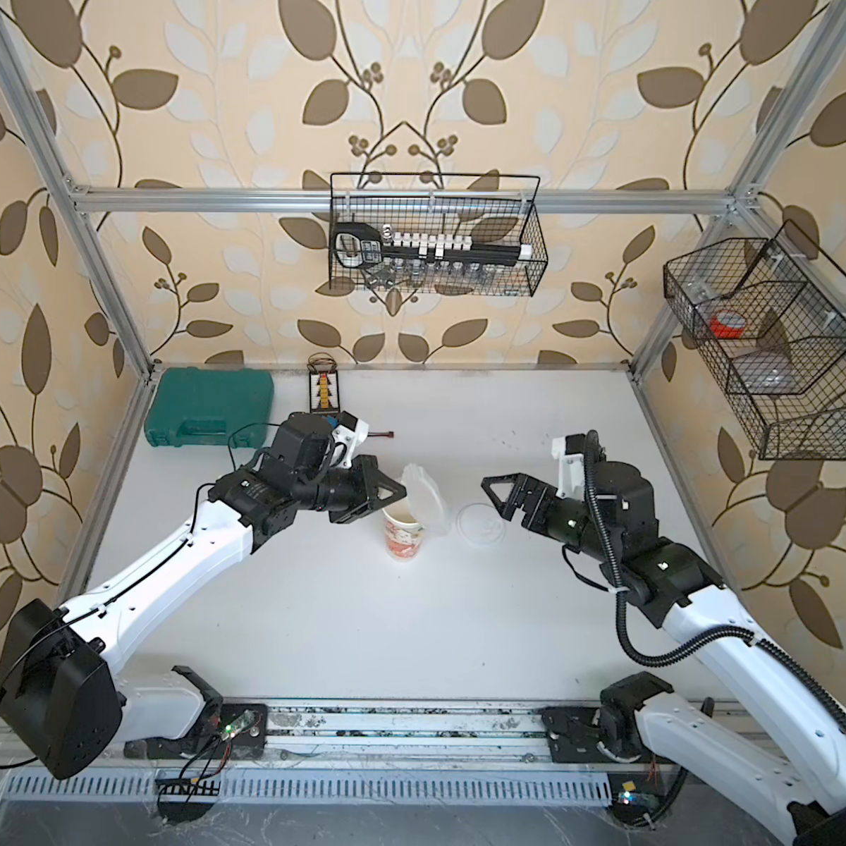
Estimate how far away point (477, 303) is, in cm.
114.8
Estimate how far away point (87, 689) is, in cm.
39.5
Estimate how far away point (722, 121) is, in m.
0.849
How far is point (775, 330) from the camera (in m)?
0.821
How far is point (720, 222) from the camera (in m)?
0.953
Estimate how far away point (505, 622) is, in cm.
89.3
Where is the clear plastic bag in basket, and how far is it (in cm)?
(761, 369), 80.6 cm
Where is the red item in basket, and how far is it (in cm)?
(722, 330), 83.2 cm
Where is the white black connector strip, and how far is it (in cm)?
(410, 242), 83.1 cm
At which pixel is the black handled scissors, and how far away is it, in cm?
(364, 232), 81.7 cm
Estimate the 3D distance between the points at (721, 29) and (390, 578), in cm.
99.1
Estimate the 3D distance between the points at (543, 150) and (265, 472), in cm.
72.4
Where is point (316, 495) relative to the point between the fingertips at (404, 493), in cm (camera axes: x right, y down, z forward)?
-11.9, -1.2, -10.4
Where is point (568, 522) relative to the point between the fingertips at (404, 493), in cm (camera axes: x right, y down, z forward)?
20.1, 2.4, -9.1
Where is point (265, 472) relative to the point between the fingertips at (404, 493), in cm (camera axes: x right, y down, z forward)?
-17.7, -4.4, -13.3
